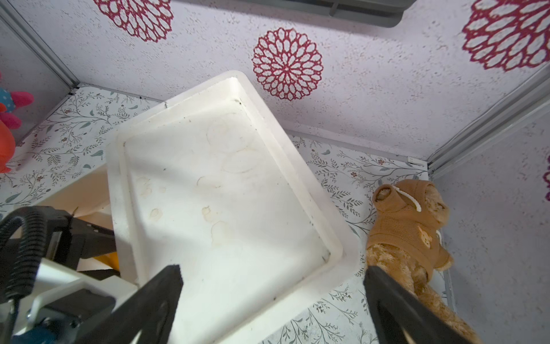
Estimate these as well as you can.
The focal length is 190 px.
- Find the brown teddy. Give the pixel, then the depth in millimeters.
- column 411, row 232, 360mm
